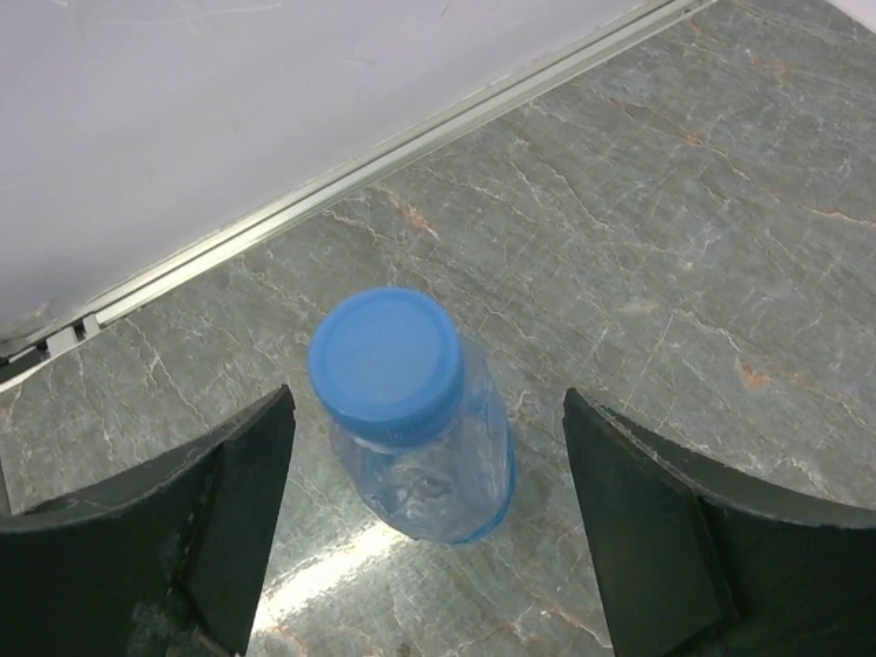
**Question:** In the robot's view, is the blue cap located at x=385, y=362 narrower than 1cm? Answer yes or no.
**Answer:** No

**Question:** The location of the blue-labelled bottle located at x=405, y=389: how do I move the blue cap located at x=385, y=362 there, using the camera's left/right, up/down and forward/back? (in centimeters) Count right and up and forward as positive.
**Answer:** (0.4, -0.5, -0.2)

